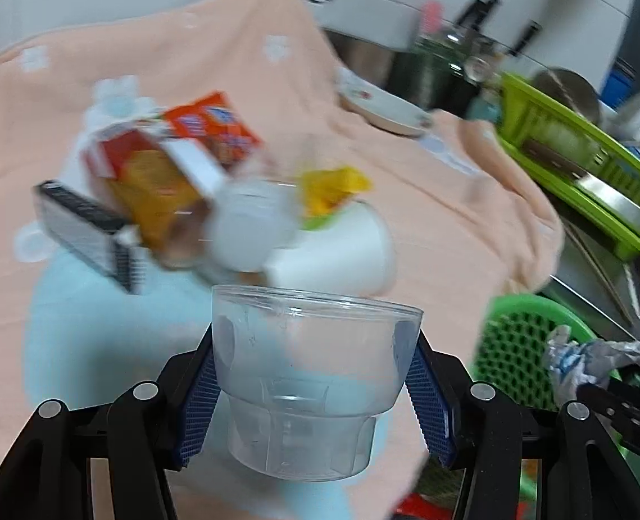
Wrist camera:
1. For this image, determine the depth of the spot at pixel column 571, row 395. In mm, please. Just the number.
206
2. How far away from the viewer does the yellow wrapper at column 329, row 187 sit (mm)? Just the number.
304
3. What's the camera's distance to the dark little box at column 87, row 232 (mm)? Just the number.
208
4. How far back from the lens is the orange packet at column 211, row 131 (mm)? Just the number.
309
